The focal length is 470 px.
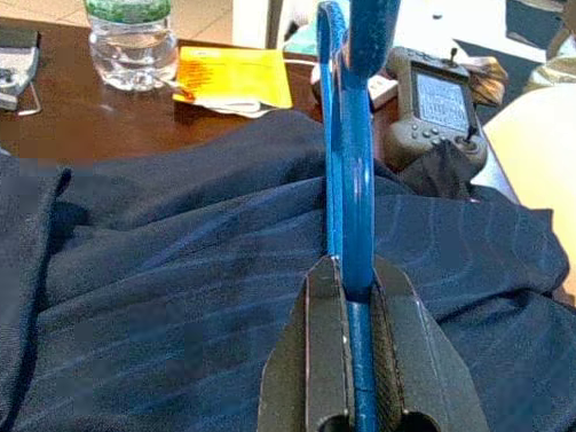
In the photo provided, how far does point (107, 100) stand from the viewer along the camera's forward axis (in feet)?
1.460

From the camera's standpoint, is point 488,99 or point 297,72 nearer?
point 297,72

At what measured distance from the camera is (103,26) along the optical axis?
409mm

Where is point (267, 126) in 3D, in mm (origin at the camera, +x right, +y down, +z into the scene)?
(-12, -53, 278)

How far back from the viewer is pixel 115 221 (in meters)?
0.176

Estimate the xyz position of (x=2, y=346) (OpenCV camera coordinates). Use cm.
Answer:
(-7.4, 3.4, 12.5)

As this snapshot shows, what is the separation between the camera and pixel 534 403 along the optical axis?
143 millimetres

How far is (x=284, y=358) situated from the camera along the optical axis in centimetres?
7.6

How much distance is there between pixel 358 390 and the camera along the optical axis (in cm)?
7.9

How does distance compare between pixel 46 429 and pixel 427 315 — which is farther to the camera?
pixel 46 429

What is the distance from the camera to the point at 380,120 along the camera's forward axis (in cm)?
46.8

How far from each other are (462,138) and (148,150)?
274mm

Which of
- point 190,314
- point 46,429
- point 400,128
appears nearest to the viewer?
point 46,429

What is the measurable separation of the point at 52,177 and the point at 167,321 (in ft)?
0.263

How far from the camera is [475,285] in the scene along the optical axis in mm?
189

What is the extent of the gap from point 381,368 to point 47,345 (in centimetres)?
9.7

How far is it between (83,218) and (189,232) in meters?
0.044
